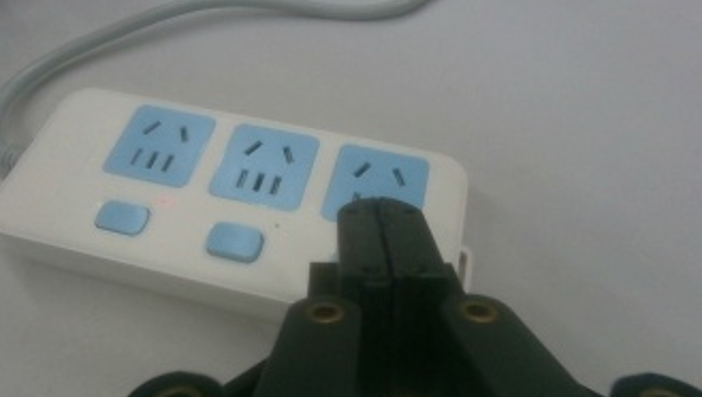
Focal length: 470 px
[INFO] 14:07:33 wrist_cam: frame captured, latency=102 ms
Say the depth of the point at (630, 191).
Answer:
around 20.8 cm
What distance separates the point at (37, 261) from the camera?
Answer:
around 17.7 cm
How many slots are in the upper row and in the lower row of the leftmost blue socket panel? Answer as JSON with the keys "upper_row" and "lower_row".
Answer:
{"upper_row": 2, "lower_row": 3}
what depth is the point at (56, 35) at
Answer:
around 24.5 cm
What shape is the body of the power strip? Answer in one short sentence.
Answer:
It is a long rectangular block with rounded corners.
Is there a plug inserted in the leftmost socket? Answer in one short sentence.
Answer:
No, the leftmost socket is empty.
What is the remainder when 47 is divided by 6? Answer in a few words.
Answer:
The remainder is 5
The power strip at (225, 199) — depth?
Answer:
around 16.3 cm
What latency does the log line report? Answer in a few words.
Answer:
102 ms
